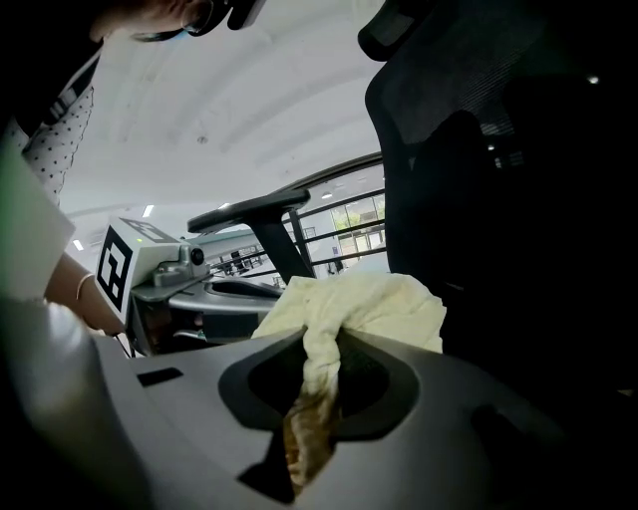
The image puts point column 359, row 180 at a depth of 21.1 feet.
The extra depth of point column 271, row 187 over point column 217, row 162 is 7.3 feet.
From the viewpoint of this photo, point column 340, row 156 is 16.9 feet away.
